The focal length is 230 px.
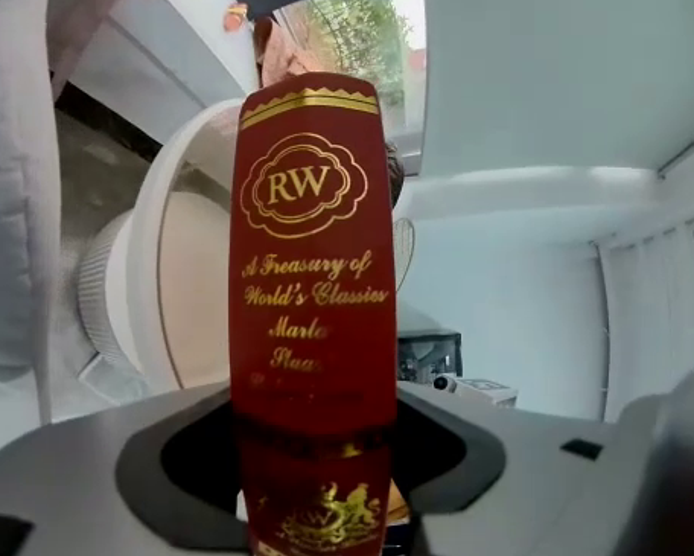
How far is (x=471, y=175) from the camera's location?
105.0cm

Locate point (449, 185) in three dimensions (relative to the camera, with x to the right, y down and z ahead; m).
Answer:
(0.520, -0.458, 1.074)

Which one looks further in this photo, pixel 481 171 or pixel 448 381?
pixel 481 171

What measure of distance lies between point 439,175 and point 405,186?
0.171 m

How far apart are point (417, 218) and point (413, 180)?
0.198 meters

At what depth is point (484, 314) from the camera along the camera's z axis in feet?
4.584

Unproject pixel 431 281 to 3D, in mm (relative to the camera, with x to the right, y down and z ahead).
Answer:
(538, 20, 1445)

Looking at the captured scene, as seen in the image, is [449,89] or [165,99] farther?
[449,89]

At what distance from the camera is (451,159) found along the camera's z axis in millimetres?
913

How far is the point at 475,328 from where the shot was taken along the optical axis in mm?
1406

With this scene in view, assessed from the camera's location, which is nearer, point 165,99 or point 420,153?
point 165,99

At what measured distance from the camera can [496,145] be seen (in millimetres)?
812

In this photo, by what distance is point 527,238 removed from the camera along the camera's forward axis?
1.254m

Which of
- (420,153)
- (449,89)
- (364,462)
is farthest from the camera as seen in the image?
(420,153)

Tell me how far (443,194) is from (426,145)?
321mm

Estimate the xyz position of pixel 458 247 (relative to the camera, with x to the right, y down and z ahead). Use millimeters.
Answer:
(671, -179, 1326)

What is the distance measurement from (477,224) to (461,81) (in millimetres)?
886

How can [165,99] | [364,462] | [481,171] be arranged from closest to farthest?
[364,462], [165,99], [481,171]

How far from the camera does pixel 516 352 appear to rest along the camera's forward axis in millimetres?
1353

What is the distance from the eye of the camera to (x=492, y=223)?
1259mm

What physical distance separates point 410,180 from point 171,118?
1.028m

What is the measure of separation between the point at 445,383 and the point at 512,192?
1.196 meters

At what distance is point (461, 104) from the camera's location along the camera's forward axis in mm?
612
